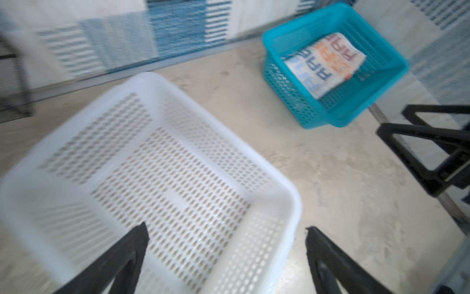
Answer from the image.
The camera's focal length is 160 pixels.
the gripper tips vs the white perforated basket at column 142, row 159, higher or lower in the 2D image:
lower
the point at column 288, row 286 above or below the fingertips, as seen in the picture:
below
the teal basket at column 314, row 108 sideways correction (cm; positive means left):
-18.6
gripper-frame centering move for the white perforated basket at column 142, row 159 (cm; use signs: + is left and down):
16.9, 9.7
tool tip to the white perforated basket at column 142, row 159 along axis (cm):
23.2
